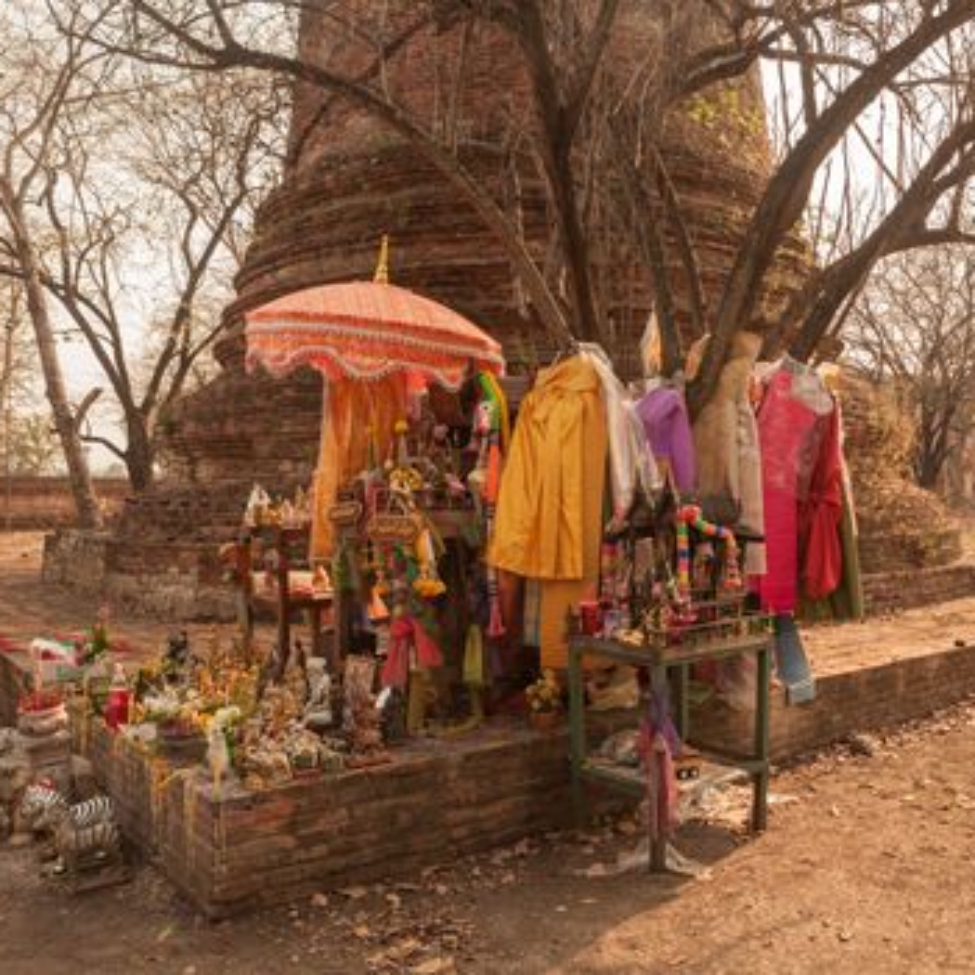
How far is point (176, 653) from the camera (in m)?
5.79
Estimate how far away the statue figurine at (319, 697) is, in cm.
498.4
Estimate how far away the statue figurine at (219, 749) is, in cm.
418.0
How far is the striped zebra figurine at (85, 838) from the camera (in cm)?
451.2
